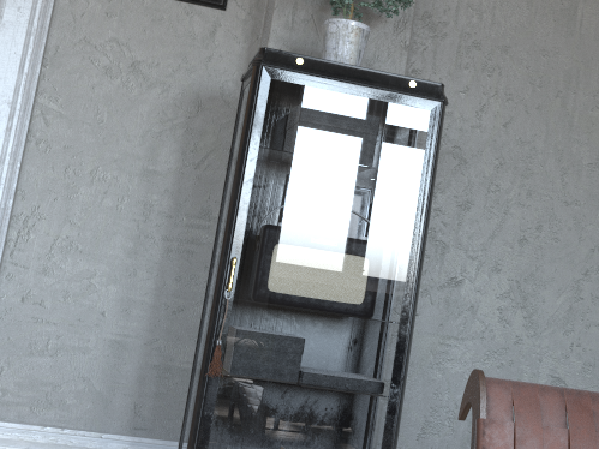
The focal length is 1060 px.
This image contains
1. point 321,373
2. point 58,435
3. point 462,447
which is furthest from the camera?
point 462,447

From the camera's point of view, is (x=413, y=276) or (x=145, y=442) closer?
(x=413, y=276)

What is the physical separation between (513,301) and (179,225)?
119cm

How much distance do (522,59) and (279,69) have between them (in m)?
1.18

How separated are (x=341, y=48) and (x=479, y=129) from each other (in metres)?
0.83

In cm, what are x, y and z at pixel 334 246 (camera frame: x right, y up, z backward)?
(10, -6, -298)

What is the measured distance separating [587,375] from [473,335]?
45 cm

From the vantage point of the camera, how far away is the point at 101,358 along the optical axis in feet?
11.4

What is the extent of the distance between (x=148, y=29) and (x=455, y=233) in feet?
4.11

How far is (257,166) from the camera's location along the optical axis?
295 cm

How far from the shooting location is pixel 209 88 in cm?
356

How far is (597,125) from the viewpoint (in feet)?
12.5

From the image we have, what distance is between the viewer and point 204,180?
140 inches

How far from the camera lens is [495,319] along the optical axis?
3.70 meters

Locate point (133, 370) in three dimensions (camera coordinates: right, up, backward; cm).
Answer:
(-52, -46, -349)

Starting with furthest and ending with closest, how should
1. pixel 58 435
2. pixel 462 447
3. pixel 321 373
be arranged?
pixel 462 447 → pixel 58 435 → pixel 321 373

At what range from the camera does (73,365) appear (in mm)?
3456

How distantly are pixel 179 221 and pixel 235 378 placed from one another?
0.77 metres

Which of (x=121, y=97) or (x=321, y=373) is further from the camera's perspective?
(x=121, y=97)

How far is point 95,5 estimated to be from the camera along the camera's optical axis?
350cm

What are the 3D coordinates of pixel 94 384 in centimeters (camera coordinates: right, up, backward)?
(-64, -50, -347)

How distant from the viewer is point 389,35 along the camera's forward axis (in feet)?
11.4

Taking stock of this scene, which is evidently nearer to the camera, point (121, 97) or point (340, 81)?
point (340, 81)
